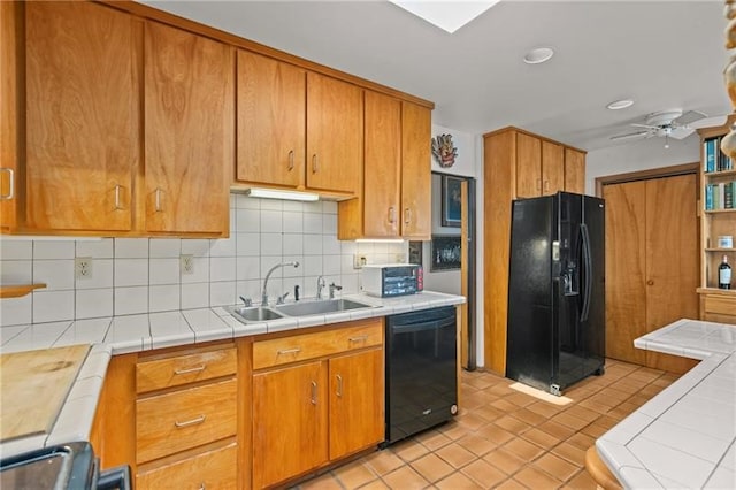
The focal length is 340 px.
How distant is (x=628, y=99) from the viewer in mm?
2676

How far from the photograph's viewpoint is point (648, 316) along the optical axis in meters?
3.71

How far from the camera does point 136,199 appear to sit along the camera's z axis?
1.67 meters

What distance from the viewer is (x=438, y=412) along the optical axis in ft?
7.97

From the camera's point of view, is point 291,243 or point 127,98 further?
point 291,243

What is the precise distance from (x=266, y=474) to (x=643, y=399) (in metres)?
3.13

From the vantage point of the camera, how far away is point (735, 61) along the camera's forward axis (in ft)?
1.95

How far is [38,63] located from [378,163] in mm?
1827

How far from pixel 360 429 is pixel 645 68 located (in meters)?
2.92

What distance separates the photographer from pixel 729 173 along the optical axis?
302 cm

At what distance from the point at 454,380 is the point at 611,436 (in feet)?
5.85

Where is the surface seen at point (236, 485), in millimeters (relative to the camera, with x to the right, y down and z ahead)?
(-646, 1181, 1675)

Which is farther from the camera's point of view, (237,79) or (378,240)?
(378,240)

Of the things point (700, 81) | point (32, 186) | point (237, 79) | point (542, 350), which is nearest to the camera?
point (32, 186)

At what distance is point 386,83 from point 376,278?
1.42m

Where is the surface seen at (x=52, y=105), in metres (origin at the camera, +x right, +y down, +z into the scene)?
(-1.37, -0.61, 1.49)

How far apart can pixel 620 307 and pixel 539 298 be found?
1.60m

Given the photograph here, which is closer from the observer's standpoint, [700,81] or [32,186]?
[32,186]

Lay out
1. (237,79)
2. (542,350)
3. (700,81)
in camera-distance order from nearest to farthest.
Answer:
1. (237,79)
2. (700,81)
3. (542,350)

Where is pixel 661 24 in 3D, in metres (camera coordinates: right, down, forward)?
(1.52, -1.14, 1.77)

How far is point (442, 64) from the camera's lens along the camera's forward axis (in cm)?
217

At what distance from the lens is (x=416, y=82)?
2.42 m

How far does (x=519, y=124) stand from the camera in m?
3.26
